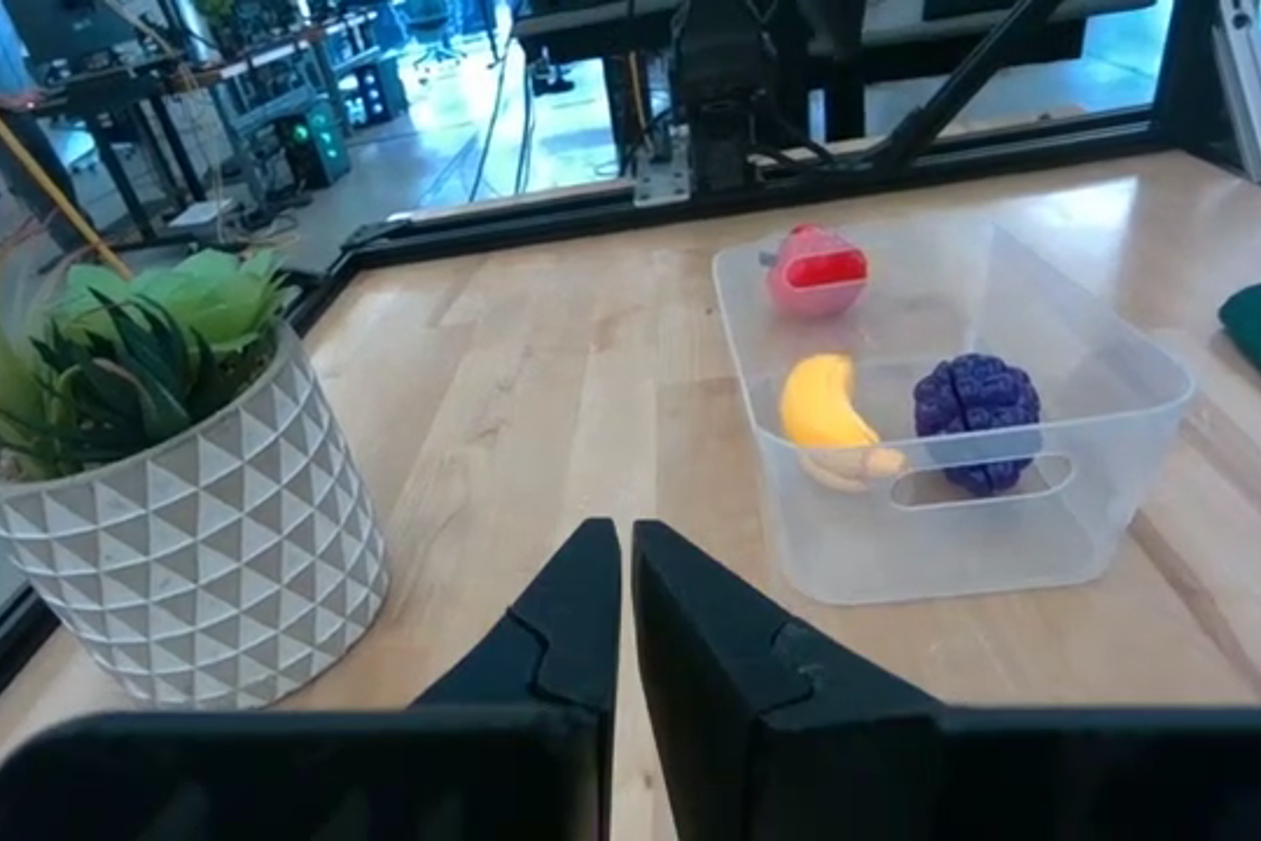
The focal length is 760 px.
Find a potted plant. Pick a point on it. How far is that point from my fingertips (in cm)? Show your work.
Where the fingertips would meet: pixel (629, 560), depth ≈ 11.0 cm
Potted plant: pixel (150, 466), depth ≈ 25.2 cm
Ahead = object depth - fingertip depth = 25.2 - 11.0 = 14.2 cm
Right of the fingertips ≈ -14.7 cm
Down from the fingertips ≈ -0.7 cm
Distance = sqrt(ahead^2 + right^2 + down^2) = sqrt(14.2^2 + (-14.7)^2 + (-0.7)^2) = 20.5 cm
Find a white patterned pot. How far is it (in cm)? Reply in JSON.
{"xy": [197, 557], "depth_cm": 27.3}
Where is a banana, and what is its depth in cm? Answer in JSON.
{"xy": [825, 428], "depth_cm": 34.5}
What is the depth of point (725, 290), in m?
0.44
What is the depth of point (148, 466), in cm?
25.2
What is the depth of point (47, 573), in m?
0.27
